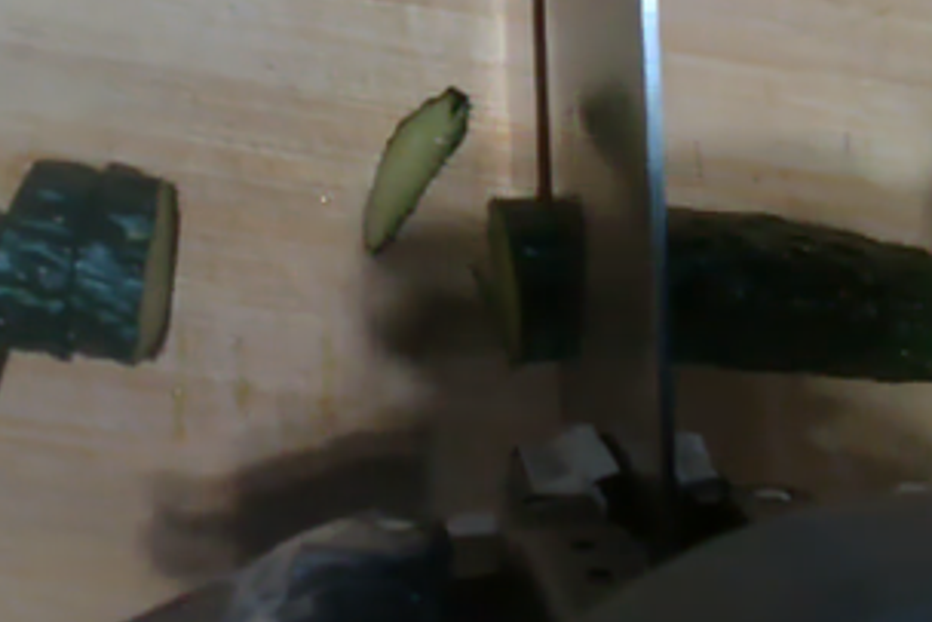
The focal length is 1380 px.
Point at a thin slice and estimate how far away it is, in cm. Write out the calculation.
Pixel: (427, 136)
Edges: (362, 230), (459, 92)
Size in pixels = sqrt((459 - 362)**2 + (230 - 92)**2) = 169 px
Physical size ~ 3.4 cm
Distance = focal length * physical size / size in pixels = 1380 * 3.4 / 169 = 27.8 cm
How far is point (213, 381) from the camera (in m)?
0.275
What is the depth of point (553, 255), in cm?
24.7
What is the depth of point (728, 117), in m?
0.274
